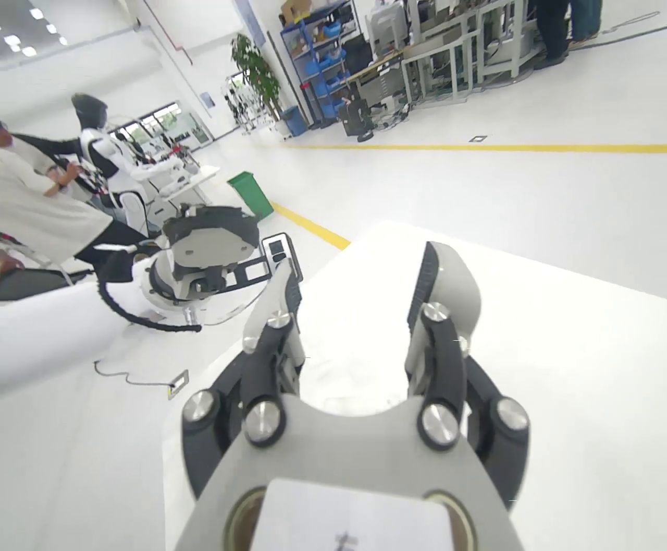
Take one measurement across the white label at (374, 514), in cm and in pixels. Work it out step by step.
Actual span ≈ 3.6 cm
Opposite edges: (260, 514), (448, 514)
Span in pixels = 448 - 260 = 188 px
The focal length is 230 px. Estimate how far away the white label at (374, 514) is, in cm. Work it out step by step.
Distance from the camera = focal length · actual span / span in pixels = 230 · 3.6 / 188 = 4.4 cm
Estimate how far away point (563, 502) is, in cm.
19.5
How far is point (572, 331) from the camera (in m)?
0.284
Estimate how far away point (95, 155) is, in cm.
181.5
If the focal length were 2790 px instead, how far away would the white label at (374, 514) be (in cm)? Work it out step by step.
Distance from the camera = focal length · actual span / span in pixels = 2790 · 3.6 / 188 = 53.4 cm
